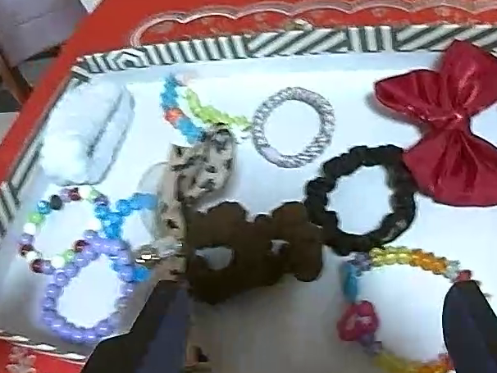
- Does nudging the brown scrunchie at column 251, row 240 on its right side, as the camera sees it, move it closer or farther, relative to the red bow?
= farther
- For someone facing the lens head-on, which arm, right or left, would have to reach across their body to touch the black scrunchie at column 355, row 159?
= right
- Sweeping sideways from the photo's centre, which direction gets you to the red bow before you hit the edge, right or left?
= right
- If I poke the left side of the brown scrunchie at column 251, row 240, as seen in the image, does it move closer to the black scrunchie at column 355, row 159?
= yes
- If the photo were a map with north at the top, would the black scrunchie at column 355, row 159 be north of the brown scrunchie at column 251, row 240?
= yes
